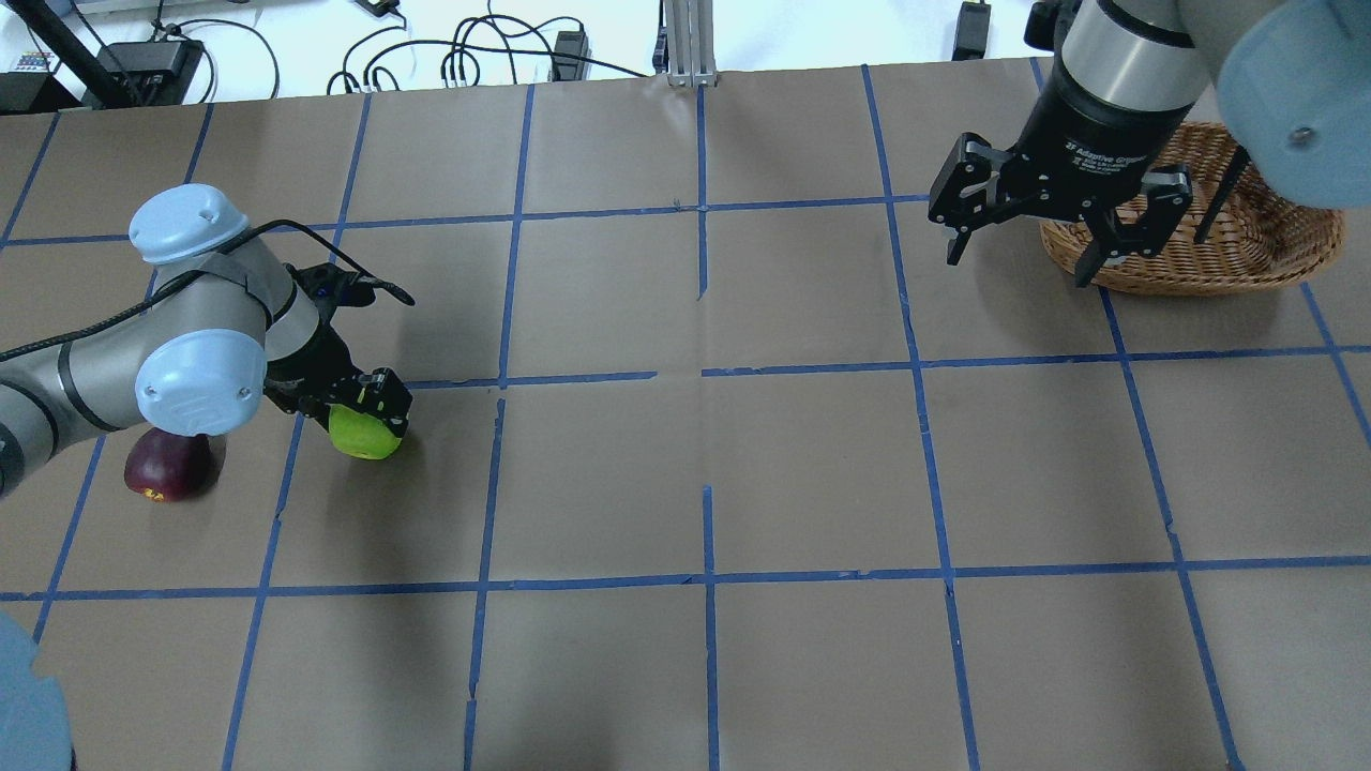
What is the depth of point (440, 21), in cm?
127.0
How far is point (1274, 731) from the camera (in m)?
0.703
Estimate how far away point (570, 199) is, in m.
0.996
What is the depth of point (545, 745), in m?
0.726
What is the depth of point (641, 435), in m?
0.858
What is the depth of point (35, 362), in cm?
51.4
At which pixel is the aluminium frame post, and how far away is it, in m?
(690, 24), 0.971 m
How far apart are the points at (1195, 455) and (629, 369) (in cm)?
63.1
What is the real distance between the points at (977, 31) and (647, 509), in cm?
90.7
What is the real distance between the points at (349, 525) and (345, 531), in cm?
0.8
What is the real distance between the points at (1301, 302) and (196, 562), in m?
1.295
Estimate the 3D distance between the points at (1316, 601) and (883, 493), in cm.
43.1
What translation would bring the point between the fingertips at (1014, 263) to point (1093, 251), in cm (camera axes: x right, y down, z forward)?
4.1, -0.4, -3.0
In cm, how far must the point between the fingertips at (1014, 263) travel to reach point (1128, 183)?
12.7
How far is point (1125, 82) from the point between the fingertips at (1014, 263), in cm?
19.2
